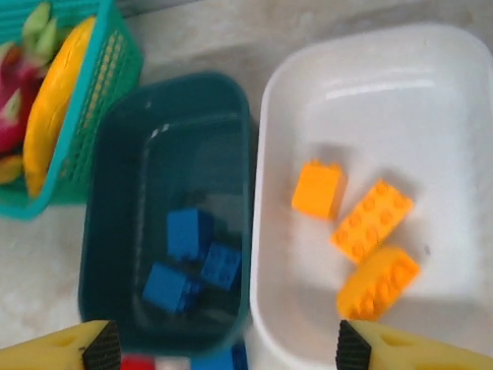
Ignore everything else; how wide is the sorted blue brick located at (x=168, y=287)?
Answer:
4.9 cm
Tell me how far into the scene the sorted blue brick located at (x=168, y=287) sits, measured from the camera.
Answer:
35.4 cm
